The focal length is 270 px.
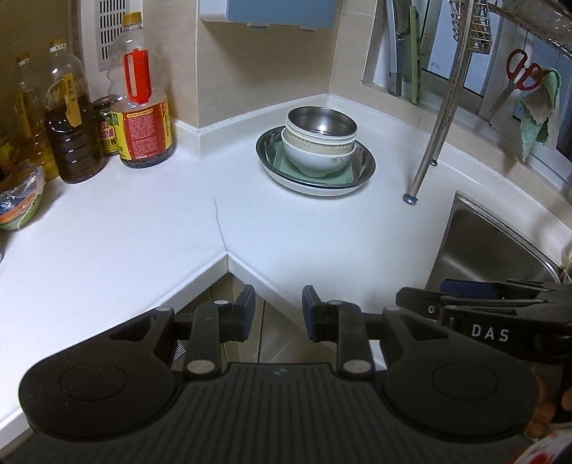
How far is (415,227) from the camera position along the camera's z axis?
0.416 m

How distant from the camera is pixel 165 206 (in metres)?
0.392

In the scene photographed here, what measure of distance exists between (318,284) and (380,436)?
28.5cm

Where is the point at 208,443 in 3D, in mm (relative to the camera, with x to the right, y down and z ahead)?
(-13, 41, 36)

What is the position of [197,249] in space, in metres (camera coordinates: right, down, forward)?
(-0.104, 0.032, 0.338)

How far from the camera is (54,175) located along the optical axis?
421 millimetres

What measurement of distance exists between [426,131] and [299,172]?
17.05 inches

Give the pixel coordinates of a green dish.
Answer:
(277, 158)

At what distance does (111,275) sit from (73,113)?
30.3cm

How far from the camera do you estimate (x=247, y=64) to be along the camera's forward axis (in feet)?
1.519

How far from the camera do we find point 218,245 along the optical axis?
347 millimetres

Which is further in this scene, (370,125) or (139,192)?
(370,125)

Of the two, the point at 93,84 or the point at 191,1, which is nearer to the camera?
the point at 191,1

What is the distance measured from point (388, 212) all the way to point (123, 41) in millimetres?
541

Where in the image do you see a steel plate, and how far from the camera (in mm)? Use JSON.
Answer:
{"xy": [366, 167], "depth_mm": 450}

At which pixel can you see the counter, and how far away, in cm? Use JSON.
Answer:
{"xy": [118, 242], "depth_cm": 33.1}

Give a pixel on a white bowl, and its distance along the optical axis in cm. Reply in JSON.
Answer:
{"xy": [315, 160], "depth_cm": 39.6}

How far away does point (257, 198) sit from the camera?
0.424 metres

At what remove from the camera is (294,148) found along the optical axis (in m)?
0.397

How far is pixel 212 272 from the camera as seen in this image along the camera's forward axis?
1.090 ft

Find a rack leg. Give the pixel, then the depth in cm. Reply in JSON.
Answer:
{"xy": [434, 135], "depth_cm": 37.3}

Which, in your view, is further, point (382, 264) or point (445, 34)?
point (445, 34)

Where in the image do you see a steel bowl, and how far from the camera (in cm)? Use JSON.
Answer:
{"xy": [322, 121], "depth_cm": 44.2}
